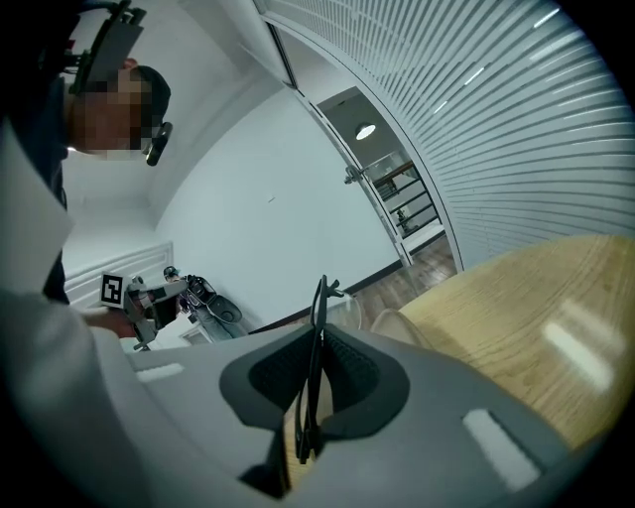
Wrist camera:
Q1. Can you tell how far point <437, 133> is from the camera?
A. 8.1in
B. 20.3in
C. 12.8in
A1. C.

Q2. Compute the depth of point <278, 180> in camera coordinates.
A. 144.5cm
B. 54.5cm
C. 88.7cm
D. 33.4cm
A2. A.

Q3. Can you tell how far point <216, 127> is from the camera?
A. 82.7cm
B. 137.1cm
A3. B.

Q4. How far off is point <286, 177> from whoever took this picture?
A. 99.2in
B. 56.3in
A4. B.

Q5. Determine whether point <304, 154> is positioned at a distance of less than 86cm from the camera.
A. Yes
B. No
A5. B.

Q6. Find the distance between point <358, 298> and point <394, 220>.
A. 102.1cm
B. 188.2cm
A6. A.

